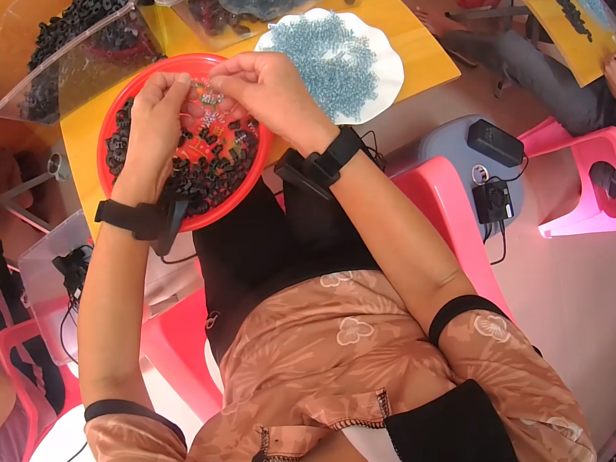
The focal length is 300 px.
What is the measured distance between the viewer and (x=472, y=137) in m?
0.55

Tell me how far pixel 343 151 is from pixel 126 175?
0.19m

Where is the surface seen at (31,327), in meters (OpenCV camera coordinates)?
(-0.671, 0.246, 0.480)

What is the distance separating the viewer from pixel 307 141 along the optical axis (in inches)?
10.20

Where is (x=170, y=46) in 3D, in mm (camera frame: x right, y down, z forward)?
(-201, -290, 369)

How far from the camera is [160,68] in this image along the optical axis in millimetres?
341

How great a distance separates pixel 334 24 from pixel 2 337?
882 millimetres

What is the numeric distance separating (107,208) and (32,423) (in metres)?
0.58

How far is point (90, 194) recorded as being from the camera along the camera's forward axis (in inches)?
14.35

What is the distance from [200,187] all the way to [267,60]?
0.17 m

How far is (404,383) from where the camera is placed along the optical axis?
0.696ft

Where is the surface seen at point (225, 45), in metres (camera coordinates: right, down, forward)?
(-0.107, -0.267, 0.360)

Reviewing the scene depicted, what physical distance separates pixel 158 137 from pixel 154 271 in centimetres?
79.0

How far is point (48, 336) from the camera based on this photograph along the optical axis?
517 mm

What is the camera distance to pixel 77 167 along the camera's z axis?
0.36 m

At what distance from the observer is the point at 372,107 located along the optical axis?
1.121ft

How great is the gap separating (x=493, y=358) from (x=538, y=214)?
1022 mm

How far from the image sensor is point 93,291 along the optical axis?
0.723 feet
